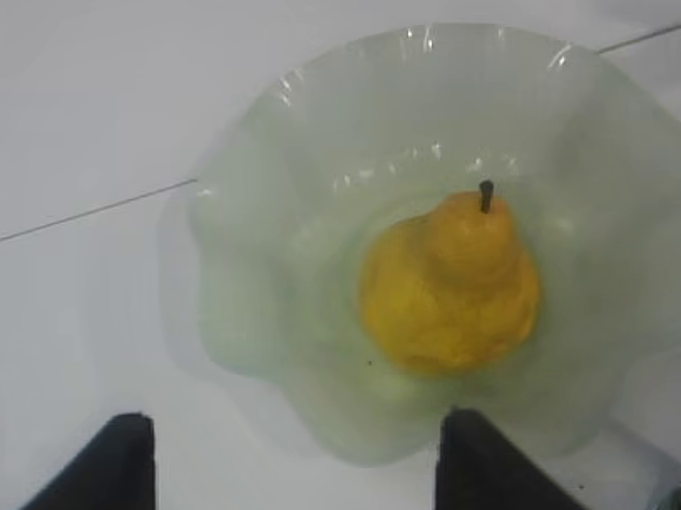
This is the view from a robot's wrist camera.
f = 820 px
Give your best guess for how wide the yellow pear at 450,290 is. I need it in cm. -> 7.1 cm
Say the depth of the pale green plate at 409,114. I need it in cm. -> 41.4 cm
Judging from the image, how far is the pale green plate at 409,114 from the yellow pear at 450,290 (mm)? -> 129 mm
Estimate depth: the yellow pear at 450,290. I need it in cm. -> 31.6 cm
